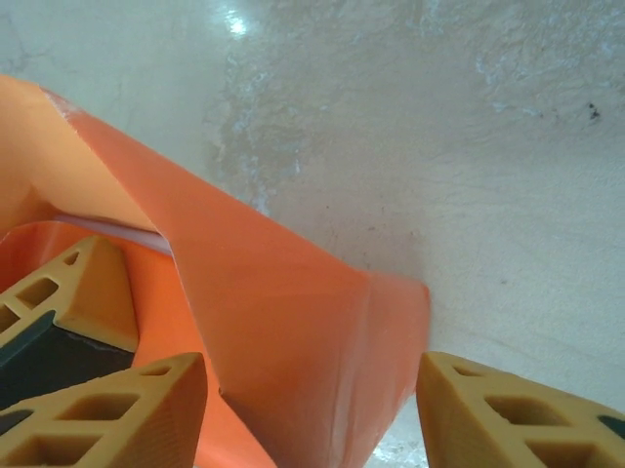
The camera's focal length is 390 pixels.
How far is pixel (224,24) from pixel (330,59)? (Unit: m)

Around 0.107 metres, point to point.

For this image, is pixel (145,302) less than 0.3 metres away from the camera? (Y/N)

Y

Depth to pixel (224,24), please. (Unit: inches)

It's about 12.6 inches away.

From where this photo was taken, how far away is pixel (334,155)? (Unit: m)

That's 0.273 metres.

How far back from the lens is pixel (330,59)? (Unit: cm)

Looks like 27.8 centimetres.

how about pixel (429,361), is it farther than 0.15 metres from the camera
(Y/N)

N

